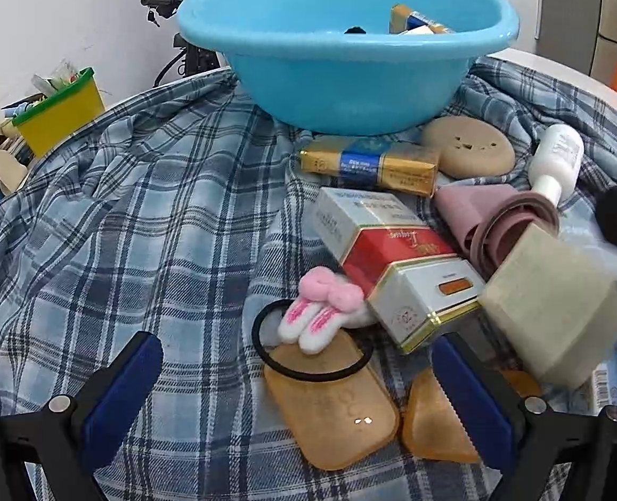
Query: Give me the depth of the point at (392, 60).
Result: 15.0 cm.
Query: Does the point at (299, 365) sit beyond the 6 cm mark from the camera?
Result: Yep.
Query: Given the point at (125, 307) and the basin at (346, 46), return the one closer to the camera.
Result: The basin at (346, 46).
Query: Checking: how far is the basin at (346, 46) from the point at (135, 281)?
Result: 18.6 cm.
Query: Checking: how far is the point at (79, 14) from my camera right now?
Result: 71.7 cm.
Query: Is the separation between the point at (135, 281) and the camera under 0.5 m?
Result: Yep.
